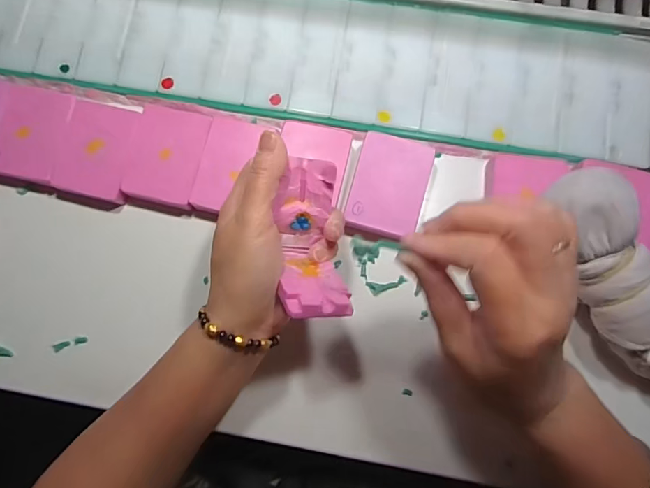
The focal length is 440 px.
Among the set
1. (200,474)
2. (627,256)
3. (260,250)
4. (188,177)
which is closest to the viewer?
(260,250)

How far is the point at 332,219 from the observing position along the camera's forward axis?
11.58 inches

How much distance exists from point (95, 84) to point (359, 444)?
1.233 feet

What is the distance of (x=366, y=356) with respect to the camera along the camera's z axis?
34.9 centimetres

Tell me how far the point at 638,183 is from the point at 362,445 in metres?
0.300

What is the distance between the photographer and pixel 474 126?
372 millimetres

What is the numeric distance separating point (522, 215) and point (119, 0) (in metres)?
0.393

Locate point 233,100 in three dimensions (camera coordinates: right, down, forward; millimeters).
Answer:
(-79, -124, 374)

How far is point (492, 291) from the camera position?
0.201m

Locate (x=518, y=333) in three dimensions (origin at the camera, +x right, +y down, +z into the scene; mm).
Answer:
(87, 40, 200)

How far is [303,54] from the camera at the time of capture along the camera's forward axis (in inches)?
15.00

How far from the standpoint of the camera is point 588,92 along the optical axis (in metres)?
0.376

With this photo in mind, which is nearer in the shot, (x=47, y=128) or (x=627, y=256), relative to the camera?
(x=627, y=256)

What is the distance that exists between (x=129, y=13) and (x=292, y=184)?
9.79 inches

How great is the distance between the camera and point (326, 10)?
0.389 meters

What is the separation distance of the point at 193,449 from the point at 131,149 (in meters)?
0.237

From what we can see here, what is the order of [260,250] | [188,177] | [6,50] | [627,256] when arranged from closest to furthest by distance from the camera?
[260,250]
[627,256]
[188,177]
[6,50]

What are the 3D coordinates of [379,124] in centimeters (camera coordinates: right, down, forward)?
(4.6, -10.1, 37.1)

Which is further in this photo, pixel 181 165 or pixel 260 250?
pixel 181 165

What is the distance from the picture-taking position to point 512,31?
38.4cm

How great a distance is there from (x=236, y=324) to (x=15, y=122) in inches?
10.52

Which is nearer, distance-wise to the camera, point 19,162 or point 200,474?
point 19,162

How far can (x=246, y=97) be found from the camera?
37.4 centimetres
